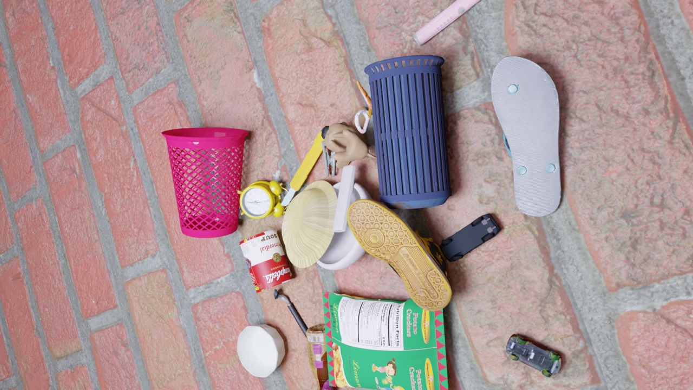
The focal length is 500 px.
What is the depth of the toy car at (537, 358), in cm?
84.3
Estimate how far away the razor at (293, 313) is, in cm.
110.8
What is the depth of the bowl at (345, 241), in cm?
97.6
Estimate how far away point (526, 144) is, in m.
0.79
